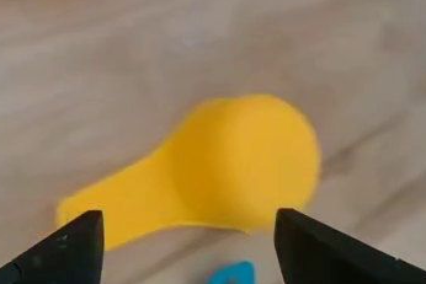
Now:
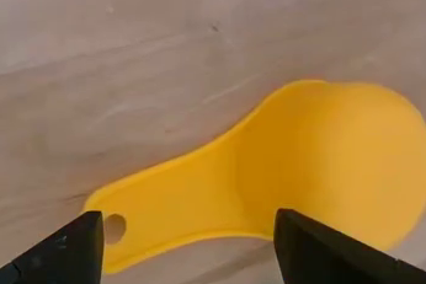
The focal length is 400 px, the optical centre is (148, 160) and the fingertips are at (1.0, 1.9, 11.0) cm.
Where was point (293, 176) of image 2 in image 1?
[215, 172]
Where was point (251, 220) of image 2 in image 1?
[193, 212]
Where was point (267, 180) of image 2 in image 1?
[198, 178]
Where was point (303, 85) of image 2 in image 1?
[212, 103]
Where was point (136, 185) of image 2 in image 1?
[96, 192]
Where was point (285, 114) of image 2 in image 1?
[199, 125]
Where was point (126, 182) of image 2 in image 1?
[87, 191]
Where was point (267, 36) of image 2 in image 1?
[181, 71]
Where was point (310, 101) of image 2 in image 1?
[214, 113]
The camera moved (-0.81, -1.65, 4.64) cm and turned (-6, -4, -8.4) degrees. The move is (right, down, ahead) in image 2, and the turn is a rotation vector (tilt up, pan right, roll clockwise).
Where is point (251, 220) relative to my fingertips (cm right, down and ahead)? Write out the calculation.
Same point in image 1: (193, 212)
Lens distortion: small
Without the rotation = (193, 212) rotated by (6, 4, 8.4) degrees = (216, 178)
Disparity in y = 178 - 220 = -42 px
Pixels from centre = 178 - 160 = 18 px
Depth = (focal length * move down - pixels from centre * move ahead) / disparity = (400 * (-1.65) - 18 * 4.64) / (-42) = (-660 - 83.52) / (-42) = -743.52 / (-42) = 17.7 cm
Right of the camera = (x - centre x) * depth / focal length = (251 - 148) * 17.7 / 400 = 4.6 cm
Down from the camera = (y - centre y) * depth / focal length = (220 - 160) * 17.7 / 400 = 2.7 cm
Offset = (right, down, depth) - fingertips = (4.6, 2.7, 17.7) - (1.0, 1.9, 11.0) = (3.6, 0.8, 6.7) cm
If I closed now, would that point be between the fingertips? no
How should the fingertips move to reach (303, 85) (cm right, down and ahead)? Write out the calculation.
Same point in image 1: (212, 103)
Lens distortion: small
Without the rotation = (212, 103) rotated by (6, 4, 8.4) degrees = (254, 71)
Disparity in x = 254 - 303 = -49 px
Pixels from centre = 254 - 148 = 106 px
Depth = (focal length * move right - pixels from centre * move ahead) / disparity = (400 * (-0.81) - 106 * 4.64) / (-49) = (-324 - 491.84) / (-49) = -815.84 / (-49) = 16.6 cm
Right of the camera = (x - centre x) * depth / focal length = (303 - 148) * 16.6 / 400 = 6.4 cm
Down from the camera = (y - centre y) * depth / focal length = (85 - 160) * 16.6 / 400 = -3.1 cm
Offset = (right, down, depth) - fingertips = (6.4, -3.1, 16.6) - (1.0, 1.9, 11.0) = (5.4, -5.0, 5.6) cm
If I closed now, would that point be between the fingertips? no
